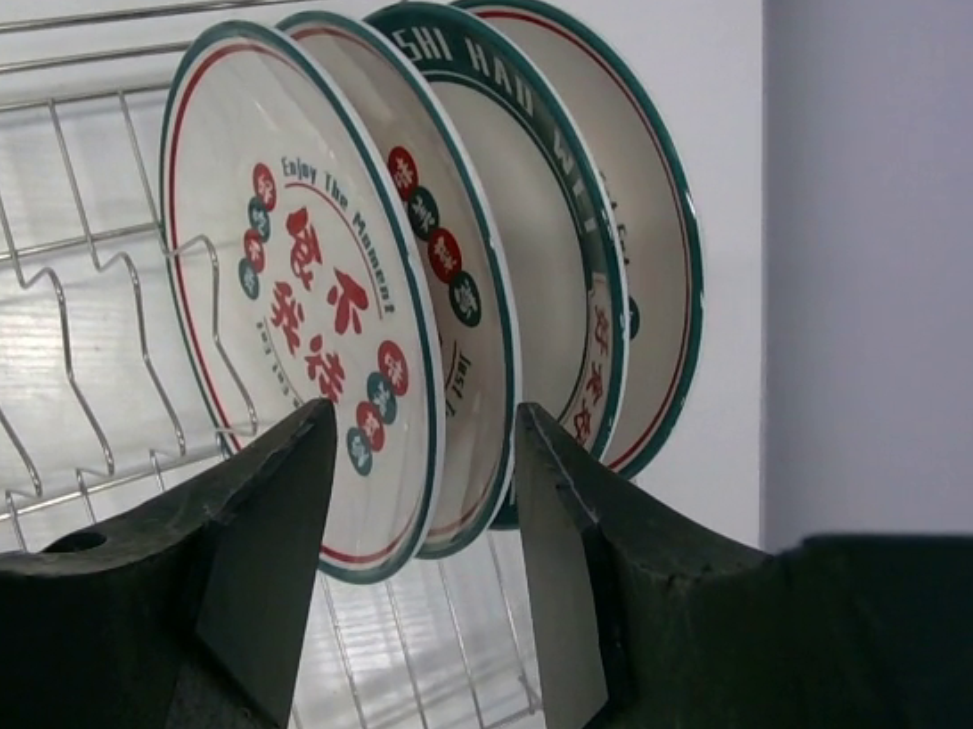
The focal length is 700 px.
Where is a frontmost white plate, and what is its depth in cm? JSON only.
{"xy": [303, 305], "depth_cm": 25.9}
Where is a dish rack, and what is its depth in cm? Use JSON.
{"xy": [31, 394], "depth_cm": 32.0}
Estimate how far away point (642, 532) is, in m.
0.079
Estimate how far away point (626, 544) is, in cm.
7.4
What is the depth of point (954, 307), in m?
0.395
